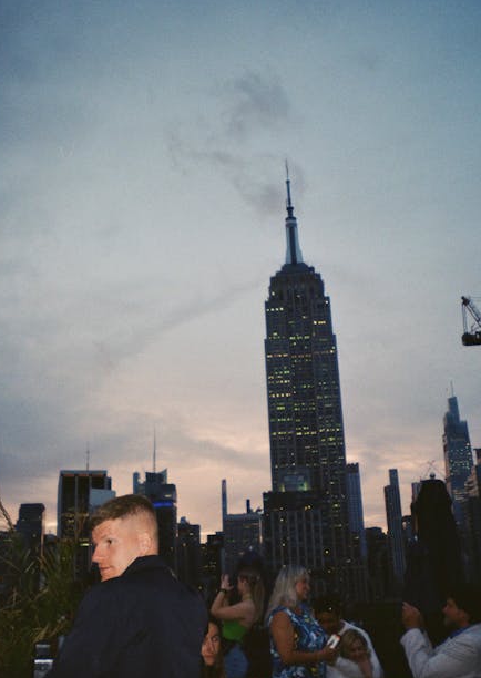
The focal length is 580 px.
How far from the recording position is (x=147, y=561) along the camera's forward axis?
8.52 ft

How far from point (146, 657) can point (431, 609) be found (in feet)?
22.5

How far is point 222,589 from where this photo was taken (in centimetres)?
633

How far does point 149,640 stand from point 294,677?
114 inches

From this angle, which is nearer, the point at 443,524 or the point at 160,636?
the point at 160,636

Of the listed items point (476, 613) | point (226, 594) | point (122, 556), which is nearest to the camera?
point (122, 556)

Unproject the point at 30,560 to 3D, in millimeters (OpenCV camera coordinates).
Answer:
(-1505, 1593, 4148)

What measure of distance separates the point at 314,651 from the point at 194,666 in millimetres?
2554

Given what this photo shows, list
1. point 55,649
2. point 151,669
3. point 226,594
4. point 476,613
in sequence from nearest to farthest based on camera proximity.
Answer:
1. point 151,669
2. point 55,649
3. point 476,613
4. point 226,594

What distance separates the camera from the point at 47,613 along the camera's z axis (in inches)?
152

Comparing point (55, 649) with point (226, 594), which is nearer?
point (55, 649)

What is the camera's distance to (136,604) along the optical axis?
2.35 m

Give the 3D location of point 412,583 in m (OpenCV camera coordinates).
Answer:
(2.44, 3.47, 8.14)

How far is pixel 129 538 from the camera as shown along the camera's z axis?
2765 millimetres

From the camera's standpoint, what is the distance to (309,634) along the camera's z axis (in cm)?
473

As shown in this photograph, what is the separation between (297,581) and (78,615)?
117 inches

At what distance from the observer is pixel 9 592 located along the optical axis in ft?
13.5

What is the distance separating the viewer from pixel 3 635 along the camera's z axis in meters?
3.68

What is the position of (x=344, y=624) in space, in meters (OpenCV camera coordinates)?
(0.96, 2.65, 5.32)

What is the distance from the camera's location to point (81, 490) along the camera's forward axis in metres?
7.70

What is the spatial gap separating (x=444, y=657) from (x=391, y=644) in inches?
297

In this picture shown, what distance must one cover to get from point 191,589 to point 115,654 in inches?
21.7

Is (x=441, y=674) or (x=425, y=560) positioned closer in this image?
(x=441, y=674)
